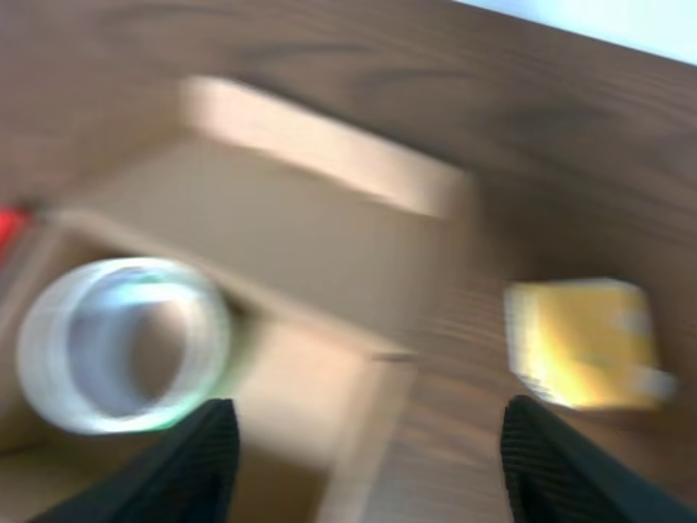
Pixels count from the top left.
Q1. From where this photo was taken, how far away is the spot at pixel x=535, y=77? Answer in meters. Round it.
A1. 0.37

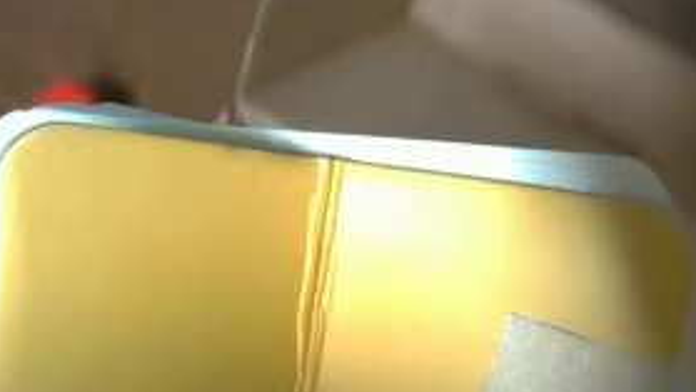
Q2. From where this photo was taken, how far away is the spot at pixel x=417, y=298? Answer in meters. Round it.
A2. 0.08

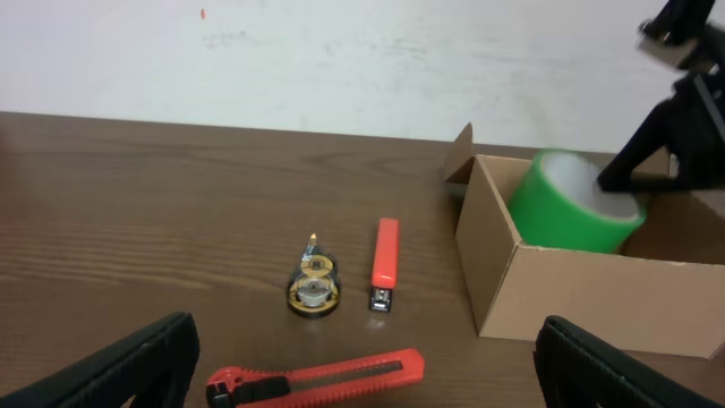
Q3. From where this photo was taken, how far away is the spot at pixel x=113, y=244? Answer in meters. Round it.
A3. 0.35

